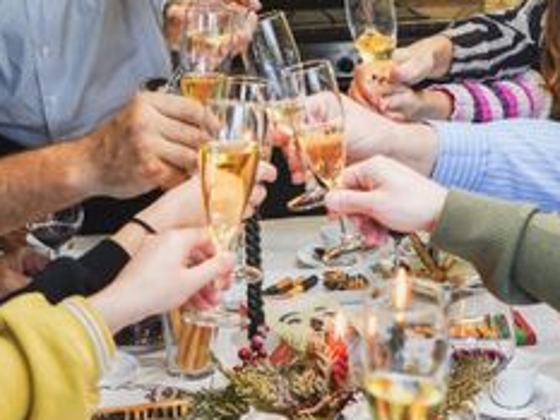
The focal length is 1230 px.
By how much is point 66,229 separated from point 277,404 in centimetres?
69

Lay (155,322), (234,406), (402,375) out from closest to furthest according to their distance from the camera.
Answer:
1. (402,375)
2. (234,406)
3. (155,322)

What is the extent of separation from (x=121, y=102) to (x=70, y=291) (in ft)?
5.14

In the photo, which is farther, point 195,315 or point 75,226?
point 75,226

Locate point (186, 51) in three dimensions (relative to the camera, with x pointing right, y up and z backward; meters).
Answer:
(-0.14, 0.23, -1.80)

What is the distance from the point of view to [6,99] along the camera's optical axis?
2.97 meters

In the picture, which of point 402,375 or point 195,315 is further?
point 195,315

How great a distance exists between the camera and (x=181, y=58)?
6.01ft

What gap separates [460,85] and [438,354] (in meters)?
1.55

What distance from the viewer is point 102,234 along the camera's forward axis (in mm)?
2606

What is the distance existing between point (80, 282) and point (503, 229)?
0.51 metres

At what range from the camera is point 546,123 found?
2090mm

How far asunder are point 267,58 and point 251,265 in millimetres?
301

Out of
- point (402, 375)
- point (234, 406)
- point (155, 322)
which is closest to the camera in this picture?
point (402, 375)

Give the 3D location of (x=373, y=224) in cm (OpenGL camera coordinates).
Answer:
(13, -2, -168)

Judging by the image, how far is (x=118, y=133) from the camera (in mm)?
1704

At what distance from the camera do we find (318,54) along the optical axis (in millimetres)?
3639

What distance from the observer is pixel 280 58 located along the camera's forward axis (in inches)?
69.4

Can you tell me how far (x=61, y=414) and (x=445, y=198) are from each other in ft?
1.90

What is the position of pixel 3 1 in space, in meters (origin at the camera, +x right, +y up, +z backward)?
(-0.64, 0.49, -2.88)

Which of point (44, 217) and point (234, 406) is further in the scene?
point (44, 217)

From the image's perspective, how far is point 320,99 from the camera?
1.53 metres

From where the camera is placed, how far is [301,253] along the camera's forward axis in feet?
7.13
